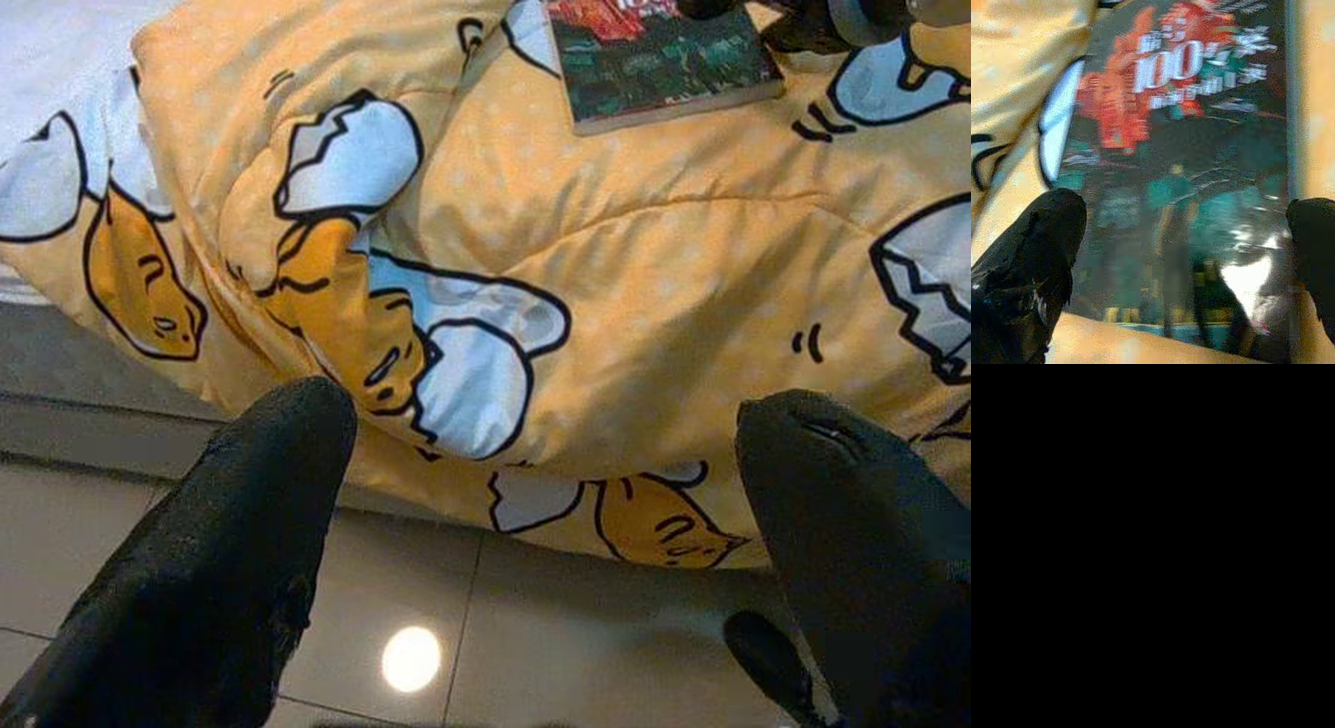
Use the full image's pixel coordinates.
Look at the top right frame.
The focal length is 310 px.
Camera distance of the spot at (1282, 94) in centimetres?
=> Approximately 13.6 centimetres.
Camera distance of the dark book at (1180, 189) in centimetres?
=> Approximately 14.9 centimetres.
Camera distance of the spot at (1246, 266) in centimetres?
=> Approximately 12.0 centimetres.
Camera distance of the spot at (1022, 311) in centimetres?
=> Approximately 6.3 centimetres.
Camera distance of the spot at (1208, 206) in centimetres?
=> Approximately 13.8 centimetres.
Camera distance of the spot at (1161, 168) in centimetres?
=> Approximately 15.9 centimetres.
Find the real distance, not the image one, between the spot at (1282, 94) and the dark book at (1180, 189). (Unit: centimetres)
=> Approximately 6.3 centimetres.
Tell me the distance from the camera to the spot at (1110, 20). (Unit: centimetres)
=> Approximately 22.4 centimetres.
